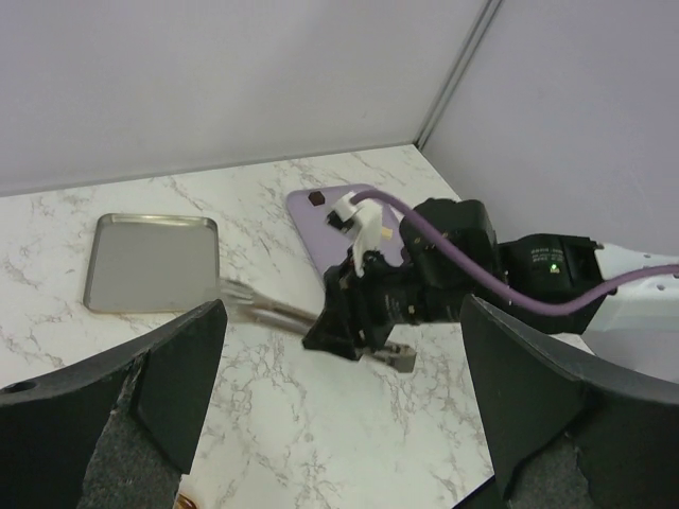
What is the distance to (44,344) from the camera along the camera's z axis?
20.92 inches

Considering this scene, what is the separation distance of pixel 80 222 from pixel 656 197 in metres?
0.972

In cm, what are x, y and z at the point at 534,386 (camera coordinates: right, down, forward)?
(4.2, 2.9, 9.2)

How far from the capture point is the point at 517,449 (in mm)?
101

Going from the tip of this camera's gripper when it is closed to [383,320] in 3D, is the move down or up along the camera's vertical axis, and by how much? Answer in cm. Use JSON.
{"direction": "down", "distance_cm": 4.4}

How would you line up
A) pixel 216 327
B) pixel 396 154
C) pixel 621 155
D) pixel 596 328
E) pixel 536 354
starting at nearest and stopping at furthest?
1. pixel 536 354
2. pixel 216 327
3. pixel 596 328
4. pixel 621 155
5. pixel 396 154

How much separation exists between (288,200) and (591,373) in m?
0.770

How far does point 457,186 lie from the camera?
107.2cm

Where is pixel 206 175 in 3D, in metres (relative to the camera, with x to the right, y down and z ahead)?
(-0.269, -0.157, 0.802)

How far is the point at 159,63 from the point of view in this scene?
2.056 ft

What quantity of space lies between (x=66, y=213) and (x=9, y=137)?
12.9 cm

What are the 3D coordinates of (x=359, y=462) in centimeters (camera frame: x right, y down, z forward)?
(1.8, 27.9, 55.8)

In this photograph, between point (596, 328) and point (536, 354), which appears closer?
point (536, 354)

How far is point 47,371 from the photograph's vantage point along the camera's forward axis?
514mm

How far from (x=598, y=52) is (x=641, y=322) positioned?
624 millimetres

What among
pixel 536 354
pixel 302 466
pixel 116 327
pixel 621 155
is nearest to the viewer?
pixel 536 354

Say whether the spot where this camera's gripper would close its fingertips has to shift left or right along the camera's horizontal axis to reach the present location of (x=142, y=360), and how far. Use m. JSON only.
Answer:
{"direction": "left", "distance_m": 0.043}

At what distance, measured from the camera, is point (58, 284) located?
0.586m

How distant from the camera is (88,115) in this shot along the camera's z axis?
633 millimetres

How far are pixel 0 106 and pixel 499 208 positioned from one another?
943 mm

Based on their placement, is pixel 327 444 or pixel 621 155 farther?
pixel 621 155

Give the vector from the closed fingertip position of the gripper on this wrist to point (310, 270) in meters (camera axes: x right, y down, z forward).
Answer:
(-0.060, 0.006, 0.585)

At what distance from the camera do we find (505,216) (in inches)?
38.46

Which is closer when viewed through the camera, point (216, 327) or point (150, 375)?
point (150, 375)

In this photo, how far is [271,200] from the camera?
0.811m

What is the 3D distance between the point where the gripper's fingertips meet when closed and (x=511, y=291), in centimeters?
21.4

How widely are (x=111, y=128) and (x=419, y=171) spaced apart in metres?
0.667
